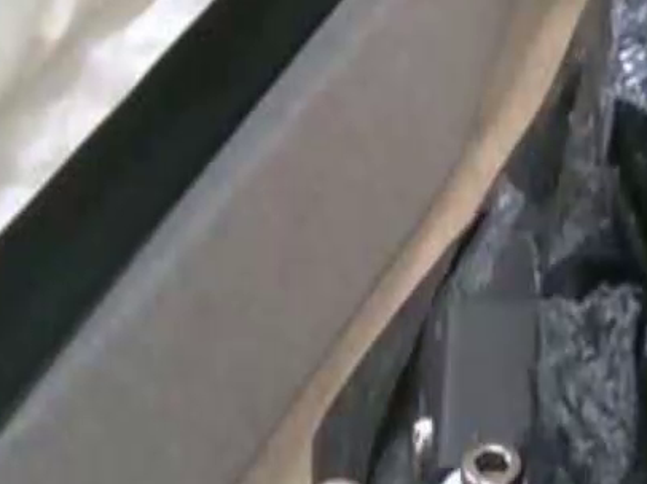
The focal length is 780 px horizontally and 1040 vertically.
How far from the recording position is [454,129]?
0.775 metres

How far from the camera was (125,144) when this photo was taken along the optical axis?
50.8cm

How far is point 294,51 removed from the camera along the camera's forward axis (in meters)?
0.632

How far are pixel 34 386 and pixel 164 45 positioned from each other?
0.167m

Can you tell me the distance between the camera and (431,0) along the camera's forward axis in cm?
74.2

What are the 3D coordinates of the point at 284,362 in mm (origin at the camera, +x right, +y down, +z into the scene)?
(-27, 70, 620)

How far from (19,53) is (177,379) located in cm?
19.7

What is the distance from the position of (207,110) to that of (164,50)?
48 millimetres

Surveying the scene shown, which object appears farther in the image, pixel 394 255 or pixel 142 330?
pixel 394 255

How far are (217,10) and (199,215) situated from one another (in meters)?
0.105

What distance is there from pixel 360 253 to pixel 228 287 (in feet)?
0.473

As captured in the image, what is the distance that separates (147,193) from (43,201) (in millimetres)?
73

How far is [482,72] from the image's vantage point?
2.716ft

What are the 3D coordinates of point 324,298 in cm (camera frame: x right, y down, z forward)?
(0.4, 3.5, 64.7)

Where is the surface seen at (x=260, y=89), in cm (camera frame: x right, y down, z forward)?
(-4.3, -8.4, 60.5)

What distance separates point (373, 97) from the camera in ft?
2.193

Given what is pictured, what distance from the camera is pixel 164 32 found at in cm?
50.6

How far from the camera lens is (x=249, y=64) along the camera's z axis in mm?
591

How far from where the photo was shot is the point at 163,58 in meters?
0.523
